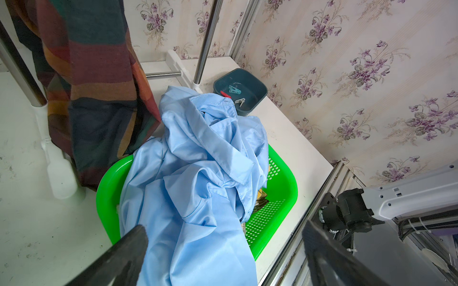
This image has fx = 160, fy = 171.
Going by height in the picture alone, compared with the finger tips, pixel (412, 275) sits lower.
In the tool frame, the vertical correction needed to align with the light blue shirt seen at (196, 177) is 0.049 metres down.
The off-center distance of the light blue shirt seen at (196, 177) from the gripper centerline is 0.040 metres to the left.
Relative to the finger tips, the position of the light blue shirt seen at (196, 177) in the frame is higher.
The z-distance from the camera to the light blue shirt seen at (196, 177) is 0.215 metres.
